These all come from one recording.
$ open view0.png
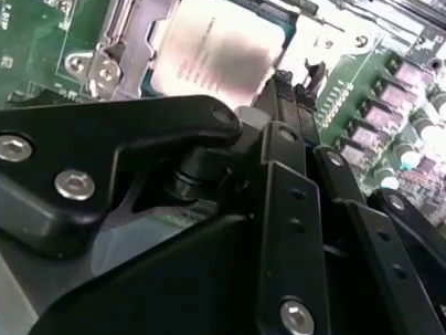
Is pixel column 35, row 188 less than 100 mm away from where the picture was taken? yes
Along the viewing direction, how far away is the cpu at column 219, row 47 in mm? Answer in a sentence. Its depth is about 155 mm.
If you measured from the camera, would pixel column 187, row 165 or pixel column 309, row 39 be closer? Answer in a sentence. Pixel column 187, row 165 sits closer.
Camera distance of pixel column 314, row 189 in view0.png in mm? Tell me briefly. Maybe 96 mm.
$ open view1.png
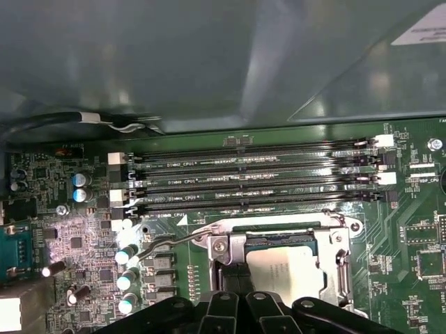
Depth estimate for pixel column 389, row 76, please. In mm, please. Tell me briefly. 89 mm from the camera.
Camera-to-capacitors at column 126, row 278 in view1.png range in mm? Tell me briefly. Looks like 158 mm.
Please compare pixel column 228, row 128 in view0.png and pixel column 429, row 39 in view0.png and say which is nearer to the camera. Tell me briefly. Pixel column 228, row 128 in view0.png.
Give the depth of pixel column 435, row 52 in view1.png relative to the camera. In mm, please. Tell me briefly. 72 mm.
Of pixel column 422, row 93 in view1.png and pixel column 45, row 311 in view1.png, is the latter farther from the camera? yes
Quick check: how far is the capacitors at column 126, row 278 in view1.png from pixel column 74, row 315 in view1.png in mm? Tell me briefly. Approximately 45 mm.
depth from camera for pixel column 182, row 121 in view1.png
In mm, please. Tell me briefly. Looks like 153 mm.
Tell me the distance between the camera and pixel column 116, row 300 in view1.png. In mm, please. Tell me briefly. 166 mm from the camera.
